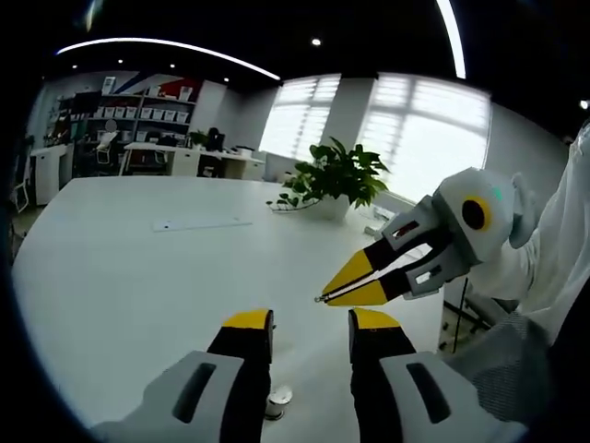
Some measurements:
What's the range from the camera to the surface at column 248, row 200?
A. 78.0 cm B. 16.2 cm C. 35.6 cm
A
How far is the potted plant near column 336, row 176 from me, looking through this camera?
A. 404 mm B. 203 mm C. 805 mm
C
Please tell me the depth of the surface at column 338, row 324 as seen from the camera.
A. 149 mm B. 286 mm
B
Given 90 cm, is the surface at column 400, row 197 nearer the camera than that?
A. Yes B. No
B
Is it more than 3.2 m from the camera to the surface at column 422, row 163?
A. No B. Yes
A
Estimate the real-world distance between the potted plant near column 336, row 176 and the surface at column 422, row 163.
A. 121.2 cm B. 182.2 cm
B
